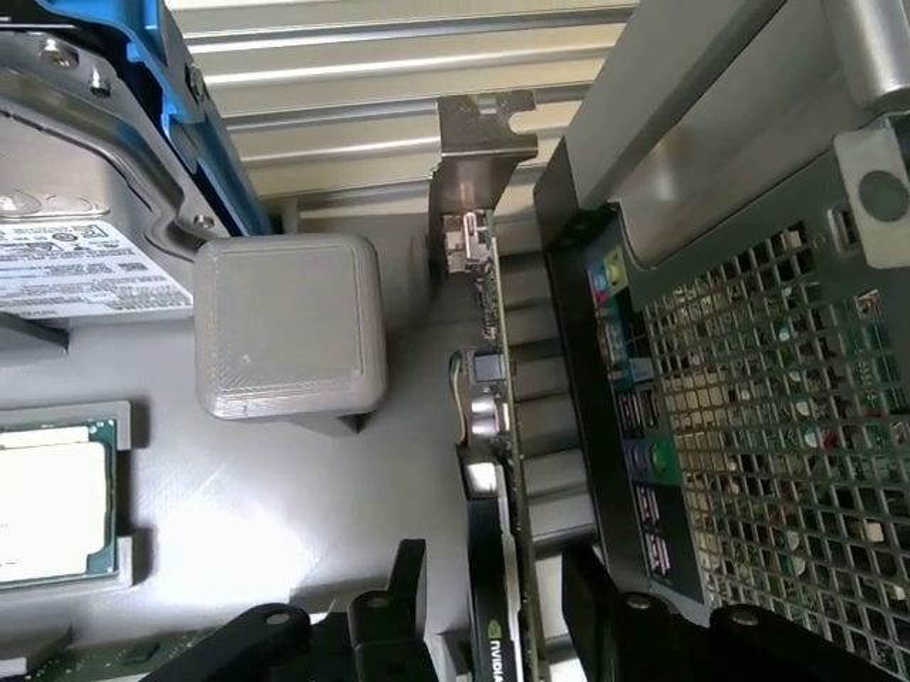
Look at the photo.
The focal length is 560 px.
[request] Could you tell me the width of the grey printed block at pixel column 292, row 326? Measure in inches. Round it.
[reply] Approx. 1 in.
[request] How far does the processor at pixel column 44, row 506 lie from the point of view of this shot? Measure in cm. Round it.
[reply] Approx. 19 cm.
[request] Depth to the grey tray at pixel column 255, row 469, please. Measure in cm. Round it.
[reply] Approx. 21 cm.
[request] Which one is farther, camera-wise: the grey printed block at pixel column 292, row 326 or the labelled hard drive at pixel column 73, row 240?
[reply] The labelled hard drive.
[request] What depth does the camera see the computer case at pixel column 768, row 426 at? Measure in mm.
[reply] Approx. 134 mm.
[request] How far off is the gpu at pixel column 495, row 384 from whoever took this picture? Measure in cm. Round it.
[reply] Approx. 14 cm.
